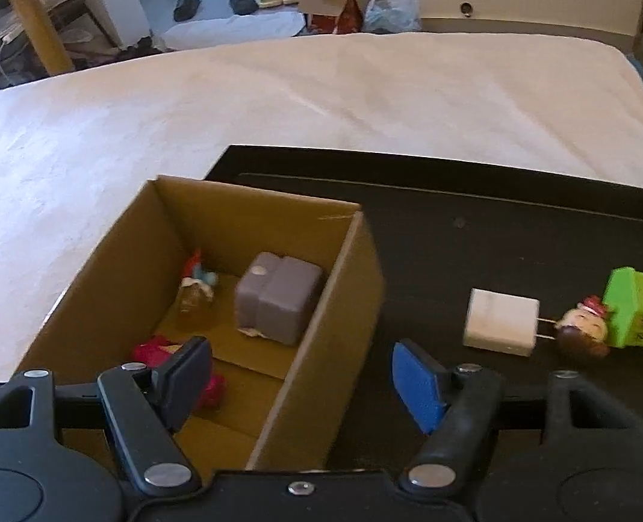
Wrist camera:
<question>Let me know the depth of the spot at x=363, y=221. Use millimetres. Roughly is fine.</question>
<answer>223</answer>
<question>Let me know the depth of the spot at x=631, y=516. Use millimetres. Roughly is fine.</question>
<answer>42</answer>
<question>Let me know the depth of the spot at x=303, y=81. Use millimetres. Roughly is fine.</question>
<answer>477</answer>
